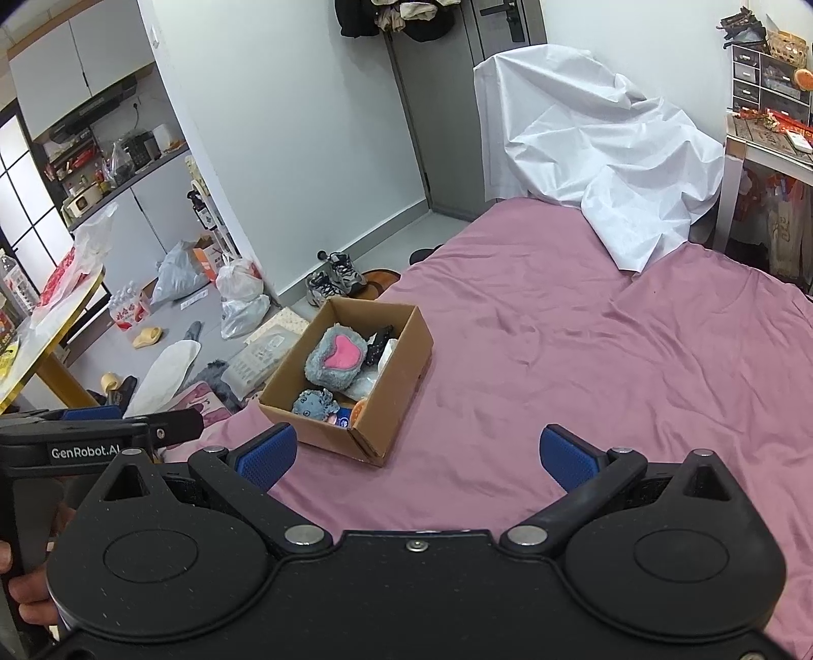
will need to grip the grey fuzzy plush located at (x=334, y=379), how wide is it
(in centimeters) Number only. 6.4
So how far is the grey fuzzy plush located at (x=334, y=379) from the white sheet located at (x=571, y=134) in centimeters? Number only. 78.5
How far back from the lens is the white sheet located at (x=571, y=134) in centimeters? Number only. 77.4
